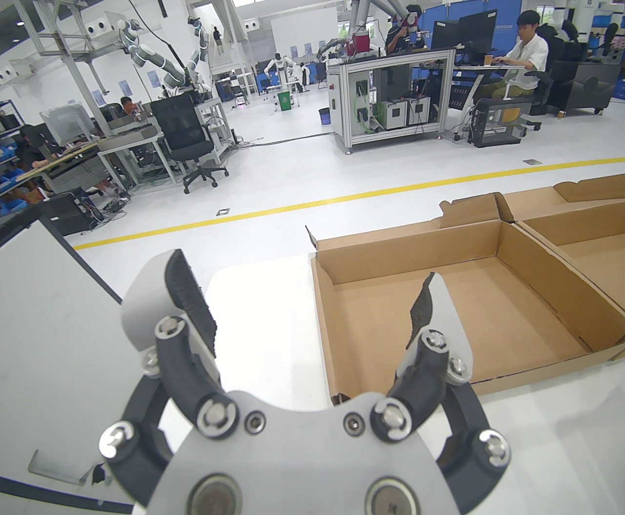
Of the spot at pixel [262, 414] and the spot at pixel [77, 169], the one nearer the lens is the spot at pixel [262, 414].
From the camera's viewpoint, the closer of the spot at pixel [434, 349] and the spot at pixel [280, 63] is the spot at pixel [434, 349].
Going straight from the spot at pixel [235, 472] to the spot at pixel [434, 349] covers 68 millimetres.
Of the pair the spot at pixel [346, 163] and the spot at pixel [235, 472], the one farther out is the spot at pixel [346, 163].
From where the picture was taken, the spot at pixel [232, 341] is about 361 millimetres away.
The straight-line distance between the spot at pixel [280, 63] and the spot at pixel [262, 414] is 7239 millimetres.
